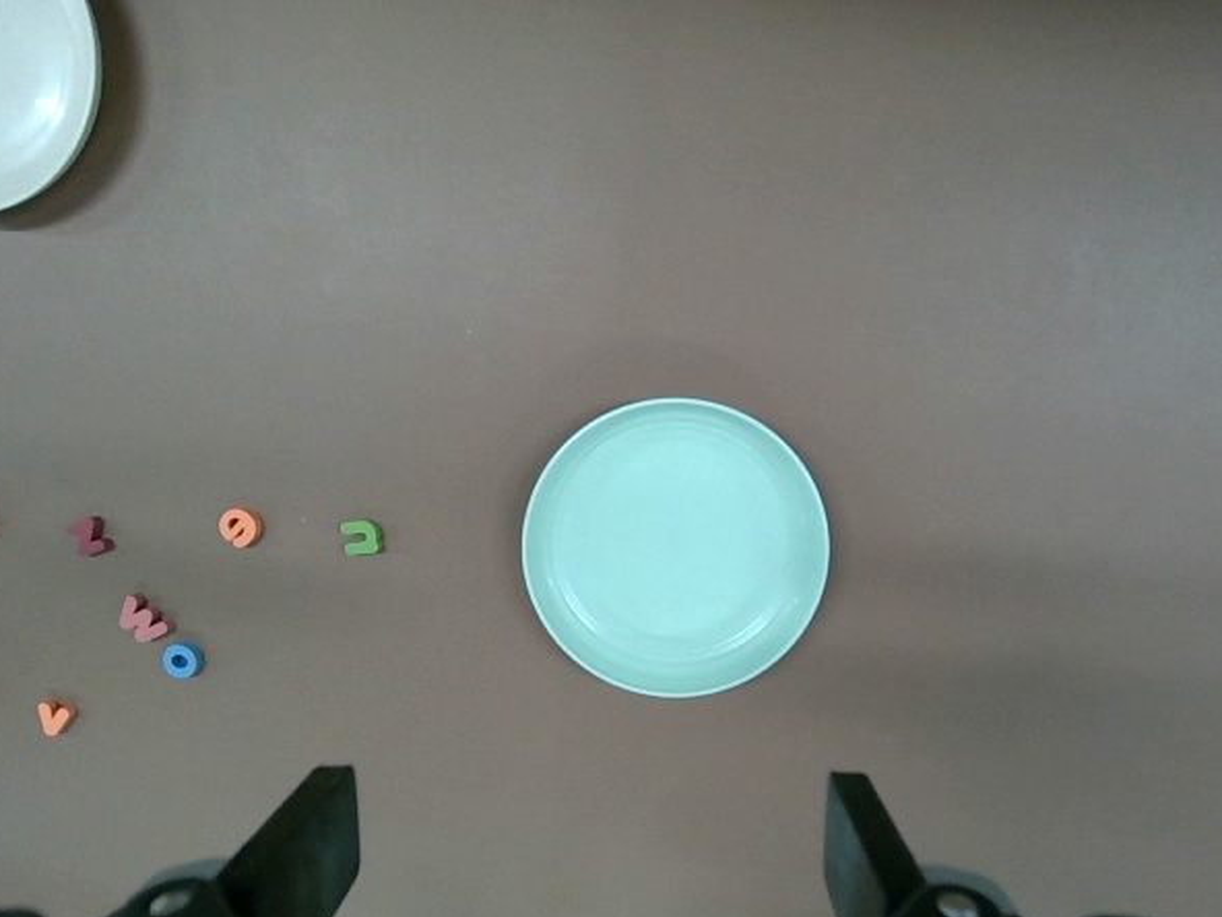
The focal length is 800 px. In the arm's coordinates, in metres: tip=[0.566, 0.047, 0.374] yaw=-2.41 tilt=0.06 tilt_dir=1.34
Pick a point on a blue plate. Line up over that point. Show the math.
Blue plate: pixel (676, 531)
Spot straight below the gripper: (658, 504)
Offset right in the image ≈ 0.012 m
Offset up in the image ≈ -0.018 m
Image right, in the arm's axes = (cos(yaw), sin(yaw)) = (cos(-2.41), sin(-2.41)) = (-0.744, -0.668)
Image up, in the arm's axes = (-sin(yaw), cos(yaw)) = (0.668, -0.744)
Move = offset right × image right + offset up × image up = 0.012 × (-0.744, -0.668) + (-0.018) × (0.668, -0.744) = (-0.021, 0.005) m
Target = tip + move = (0.566, 0.047) + (-0.021, 0.005) = (0.545, 0.052) m
Length of the move = √((-0.021)² + 0.005²) = 0.022 m
Already lined up (within 0.02 m)? 0.022 ≥ 0.02, so no
